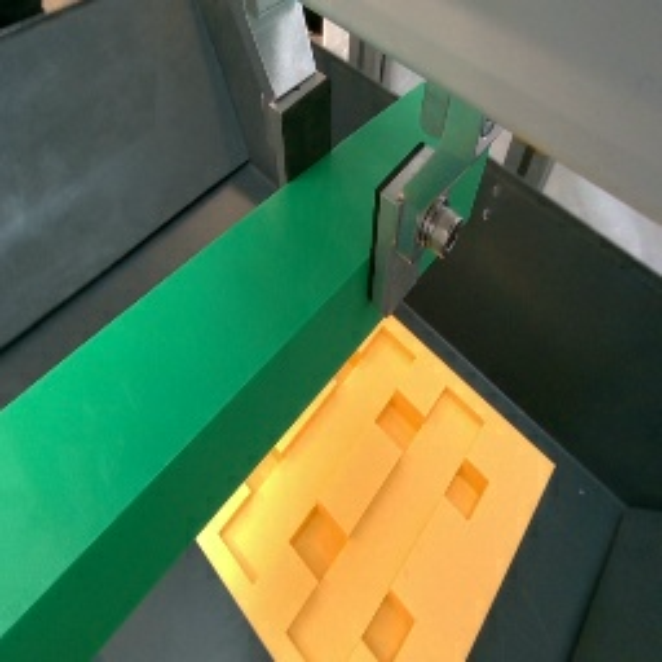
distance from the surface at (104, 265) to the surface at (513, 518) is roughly 46.8 centimetres
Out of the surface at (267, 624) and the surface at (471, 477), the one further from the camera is the surface at (471, 477).
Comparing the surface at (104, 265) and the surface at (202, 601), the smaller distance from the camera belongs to the surface at (202, 601).
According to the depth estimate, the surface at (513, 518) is 31.1 centimetres from the camera.
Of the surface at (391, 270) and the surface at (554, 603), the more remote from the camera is the surface at (554, 603).
